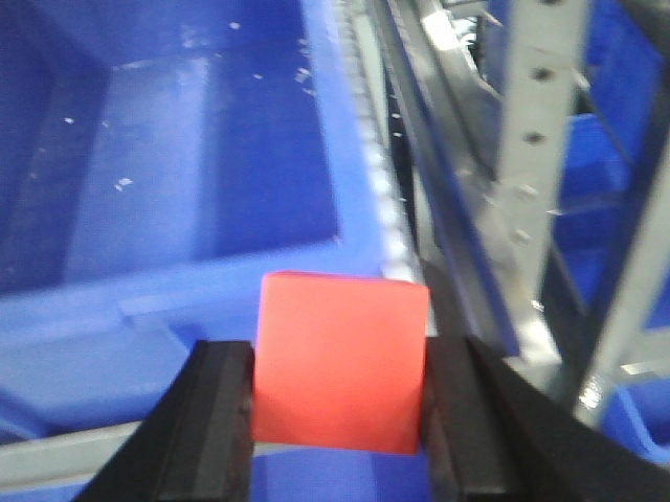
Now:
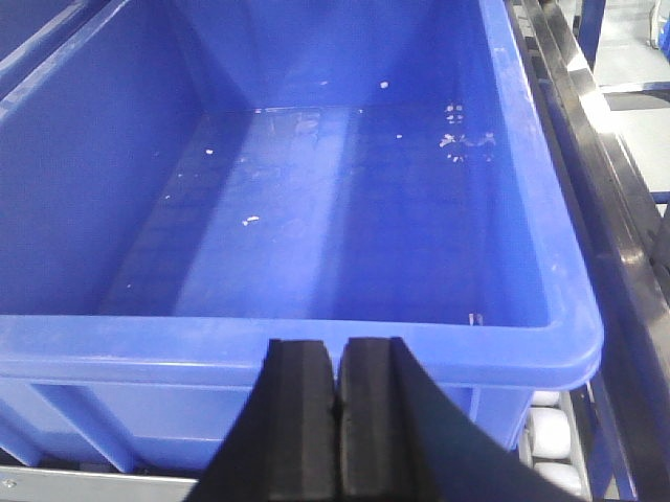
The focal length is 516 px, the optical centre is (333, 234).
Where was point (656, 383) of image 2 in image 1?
[483, 262]
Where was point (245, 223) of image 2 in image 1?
[118, 187]
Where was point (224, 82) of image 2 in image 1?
[69, 44]
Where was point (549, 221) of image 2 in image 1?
[345, 150]
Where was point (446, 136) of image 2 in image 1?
[301, 70]
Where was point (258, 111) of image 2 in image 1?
[113, 69]
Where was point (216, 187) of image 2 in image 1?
[82, 157]
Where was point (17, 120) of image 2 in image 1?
out of view
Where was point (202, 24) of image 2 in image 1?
out of view
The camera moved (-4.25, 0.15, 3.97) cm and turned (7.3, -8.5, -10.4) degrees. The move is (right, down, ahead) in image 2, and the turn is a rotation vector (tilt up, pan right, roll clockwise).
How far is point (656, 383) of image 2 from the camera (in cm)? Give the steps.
Match in image 1: (483, 262)
Lens distortion: small
With the camera's turn undone = (483, 262) rotated by (-7.3, 8.5, 10.4) degrees = (559, 368)
Shift in x = 559 - 656 = -97 px
Pixels from centre = 559 - 333 = 226 px
Depth = (focal length · move right - pixels from centre · move ahead) / shift = (516 · (-4.25) - 226 · 3.97) / (-97) = (-2193 - 897.22) / (-97) = -3090.22 / (-97) = 31.9 cm
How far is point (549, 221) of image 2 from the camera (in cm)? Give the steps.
Match in image 1: (345, 150)
Lens distortion: small
With the camera's turn undone = (345, 150) rotated by (-7.3, 8.5, 10.4) degrees = (431, 226)
Shift in x = 431 - 549 = -118 px
Pixels from centre = 431 - 333 = 98 px
Depth = (focal length · move right - pixels from centre · move ahead) / shift = (516 · (-4.25) - 98 · 3.97) / (-118) = (-2193 - 389.06) / (-118) = -2582.06 / (-118) = 21.9 cm
